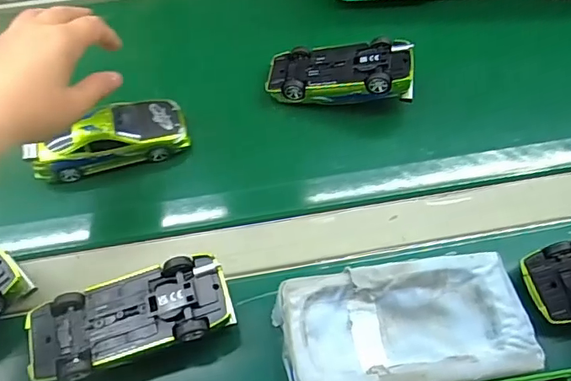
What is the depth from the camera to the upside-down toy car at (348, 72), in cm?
46.1
